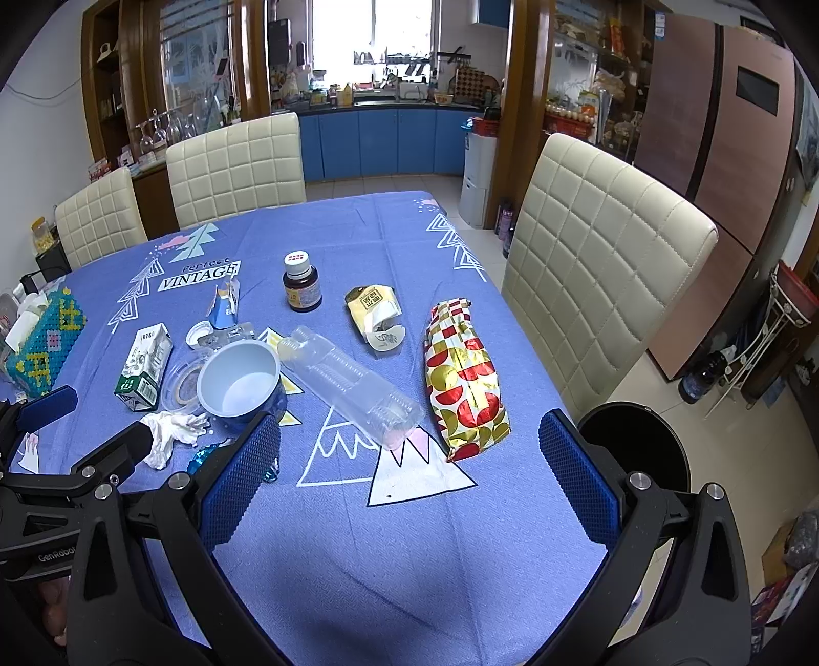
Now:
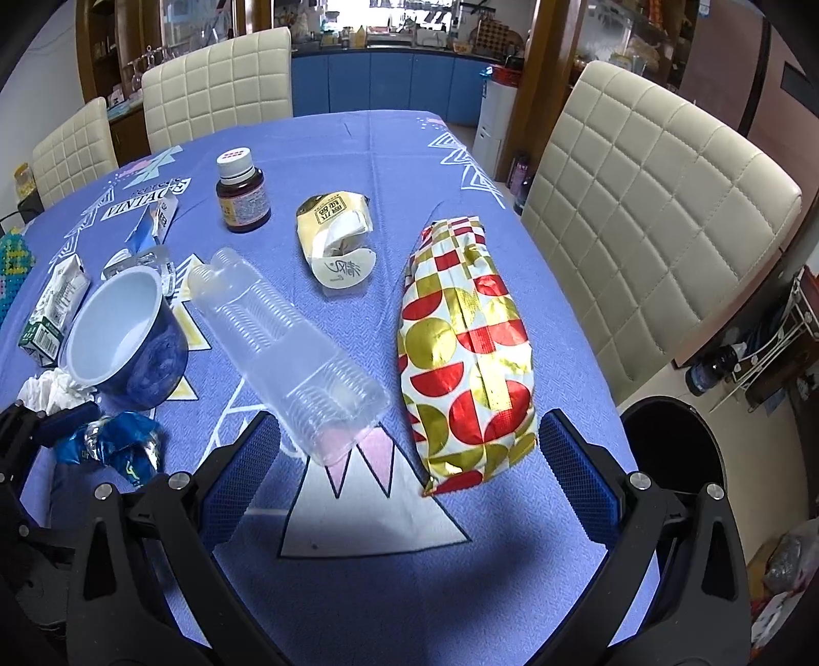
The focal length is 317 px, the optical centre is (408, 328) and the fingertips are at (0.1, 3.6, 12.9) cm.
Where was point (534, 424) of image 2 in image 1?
[506, 417]
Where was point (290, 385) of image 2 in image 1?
[368, 407]
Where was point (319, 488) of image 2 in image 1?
[388, 463]
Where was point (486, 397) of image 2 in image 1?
[475, 402]
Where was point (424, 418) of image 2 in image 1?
[444, 416]
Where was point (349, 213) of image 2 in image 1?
[386, 302]
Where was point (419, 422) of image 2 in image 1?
[442, 419]
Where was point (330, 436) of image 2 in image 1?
[393, 434]
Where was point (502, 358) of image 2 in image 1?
[482, 382]
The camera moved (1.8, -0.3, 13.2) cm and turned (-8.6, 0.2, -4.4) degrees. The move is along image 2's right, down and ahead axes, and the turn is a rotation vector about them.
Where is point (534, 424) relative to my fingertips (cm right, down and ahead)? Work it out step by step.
Same point in image 1: (506, 417)
Lens distortion: small
With the camera's turn undone = (506, 417) rotated by (8.6, -0.2, 4.4) degrees = (497, 374)
Shift in y = 374 − 424 = -50 px
Pixels from centre = 374 − 328 = 46 px
Depth = (focal length × move down − pixels from centre × move ahead) / shift = (317 × (-0.3) − 46 × 13.2) / (-50) = (-95.1 − 607.2) / (-50) = -702.3 / (-50) = 14.0 cm
Right of the camera ≈ 6.1 cm
Down from the camera ≈ 4.6 cm
From the fingertips = (right, down, depth) − fingertips = (6.1, 4.6, 14.0) − (0.1, 3.6, 12.9) = (6.0, 1.0, 1.1) cm
Is that point where the fingertips would close? no
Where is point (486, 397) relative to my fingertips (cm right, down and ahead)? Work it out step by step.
Same point in image 1: (475, 402)
Lens distortion: small
With the camera's turn undone = (475, 402) rotated by (8.6, -0.2, 4.4) degrees = (468, 358)
Shift in y = 358 − 397 = -39 px
Pixels from centre = 358 − 328 = 30 px
Depth = (focal length × move down − pixels from centre × move ahead) / shift = (317 × (-0.3) − 30 × 13.2) / (-39) = (-95.1 − 396) / (-39) = -491.1 / (-39) = 12.6 cm
Right of the camera = (x − centre x) × depth / focal length = (486 − 408) × 12.6 / 317 = 3.1 cm
Down from the camera = (y − centre y) × depth / focal length = (397 − 328) × 12.6 / 317 = 2.7 cm
From the fingertips = (right, down, depth) − fingertips = (3.1, 2.7, 12.6) − (0.1, 3.6, 12.9) = (3.0, -0.9, -0.3) cm
Is that point where the fingertips would close? maybe
